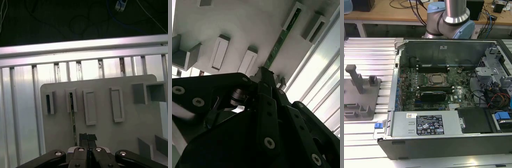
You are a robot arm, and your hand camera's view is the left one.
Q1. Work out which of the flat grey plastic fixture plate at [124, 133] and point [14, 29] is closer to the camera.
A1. the flat grey plastic fixture plate at [124, 133]

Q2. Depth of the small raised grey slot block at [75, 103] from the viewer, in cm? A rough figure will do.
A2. 22 cm

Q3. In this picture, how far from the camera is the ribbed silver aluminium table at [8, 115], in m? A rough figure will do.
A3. 0.24 m

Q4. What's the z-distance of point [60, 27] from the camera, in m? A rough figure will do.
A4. 1.08 m

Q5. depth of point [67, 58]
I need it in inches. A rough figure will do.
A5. 10 in

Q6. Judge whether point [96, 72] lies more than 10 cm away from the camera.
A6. yes

